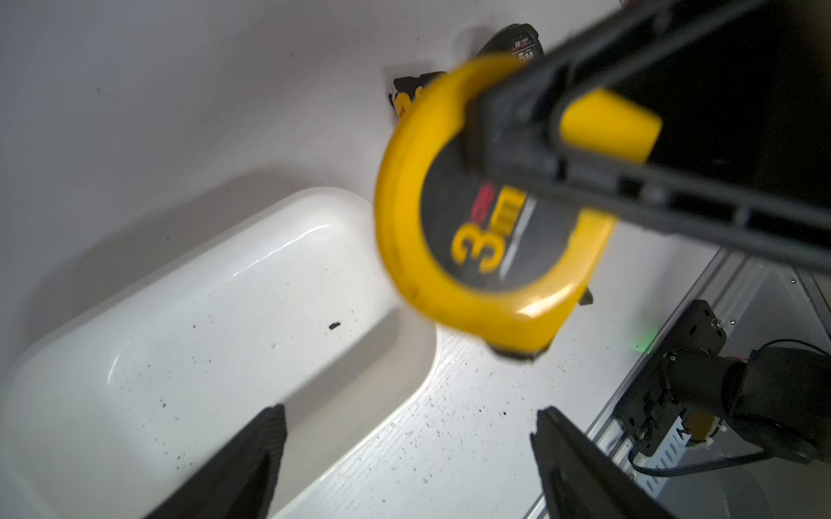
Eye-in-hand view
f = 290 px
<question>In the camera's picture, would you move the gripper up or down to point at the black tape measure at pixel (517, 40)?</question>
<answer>Up.</answer>
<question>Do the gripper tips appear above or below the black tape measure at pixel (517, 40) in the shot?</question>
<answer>Below.</answer>
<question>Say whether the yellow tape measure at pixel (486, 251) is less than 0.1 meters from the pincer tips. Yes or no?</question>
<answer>Yes.</answer>
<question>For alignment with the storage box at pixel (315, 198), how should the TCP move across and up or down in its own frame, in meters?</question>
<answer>Left: 0.068 meters, up: 0.028 meters.</answer>
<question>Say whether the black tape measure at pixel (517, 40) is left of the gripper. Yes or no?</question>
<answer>No.</answer>
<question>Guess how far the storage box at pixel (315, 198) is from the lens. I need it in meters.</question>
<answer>About 0.206 meters.</answer>
